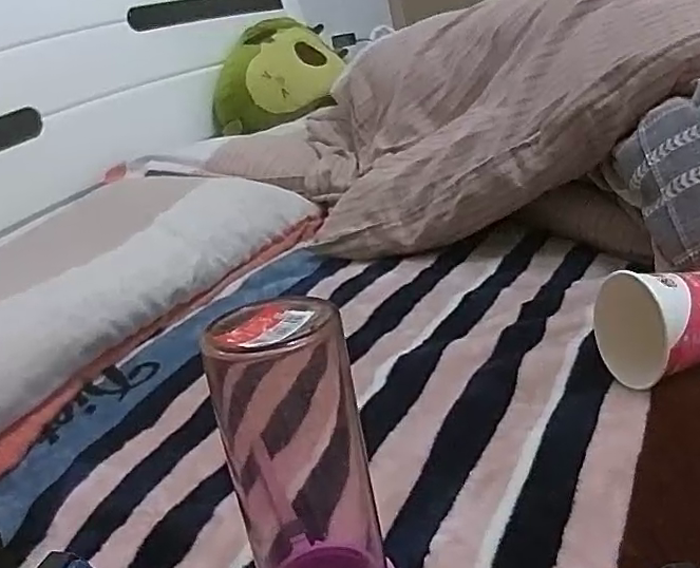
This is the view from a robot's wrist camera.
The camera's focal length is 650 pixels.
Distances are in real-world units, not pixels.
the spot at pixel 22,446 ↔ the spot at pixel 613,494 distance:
18 in.
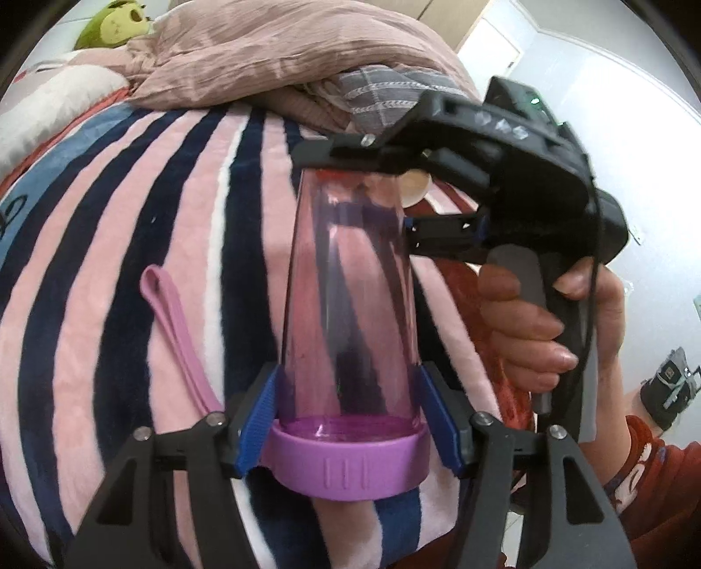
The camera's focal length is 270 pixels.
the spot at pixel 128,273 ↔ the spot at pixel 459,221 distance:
8 in.
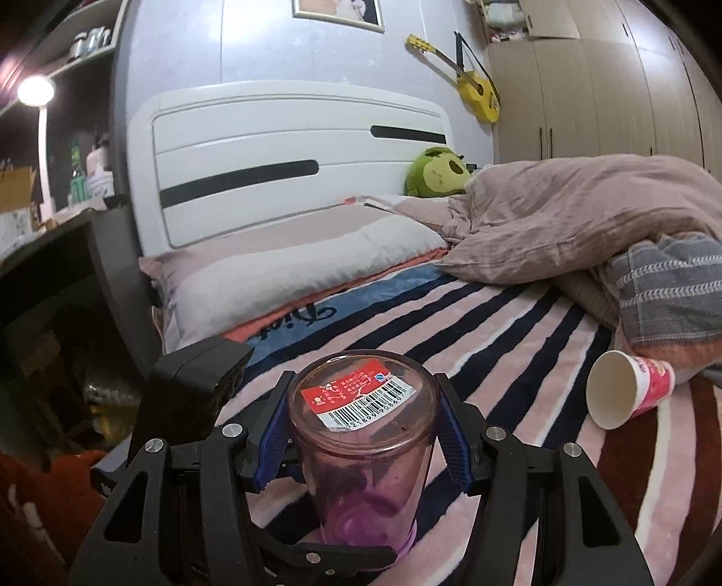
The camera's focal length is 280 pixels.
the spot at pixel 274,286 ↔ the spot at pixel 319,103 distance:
31 in.
